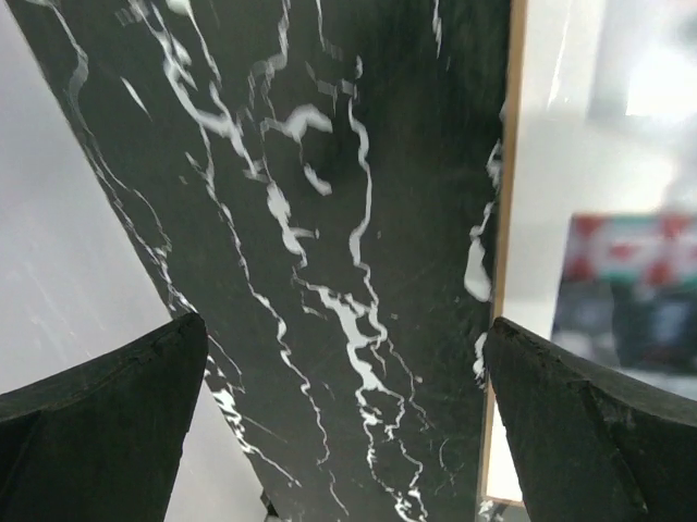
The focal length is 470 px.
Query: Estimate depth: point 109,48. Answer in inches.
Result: approximately 6.0 in
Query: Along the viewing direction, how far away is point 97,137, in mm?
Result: approximately 176 mm
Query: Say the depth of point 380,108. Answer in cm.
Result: approximately 13.8 cm
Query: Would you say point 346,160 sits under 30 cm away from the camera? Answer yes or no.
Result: yes
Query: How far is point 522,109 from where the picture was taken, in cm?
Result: approximately 12.3 cm
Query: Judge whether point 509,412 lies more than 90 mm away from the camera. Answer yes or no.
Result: yes
